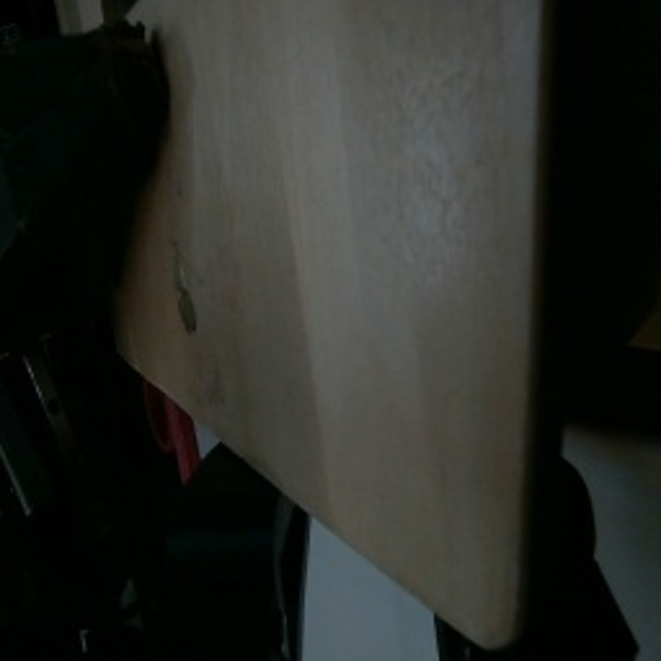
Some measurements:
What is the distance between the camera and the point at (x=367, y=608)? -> 27.1 centimetres
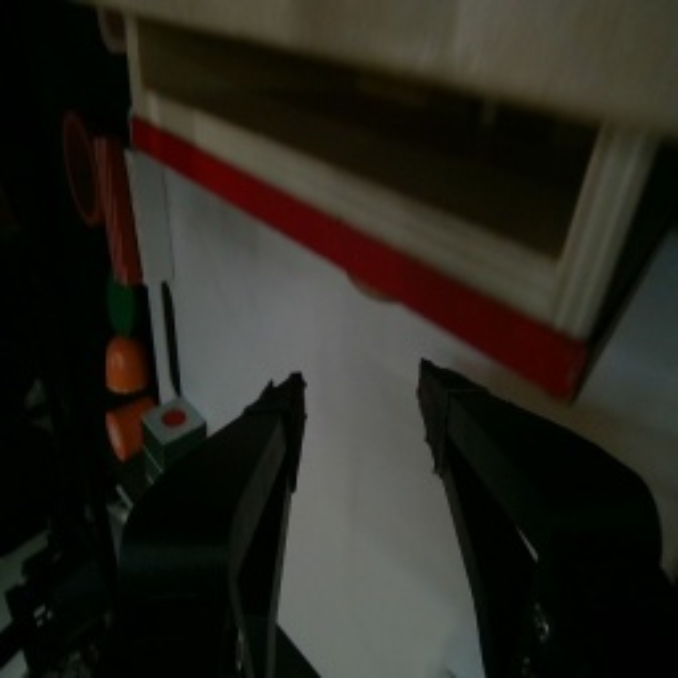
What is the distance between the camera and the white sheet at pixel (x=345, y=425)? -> 24.6 centimetres
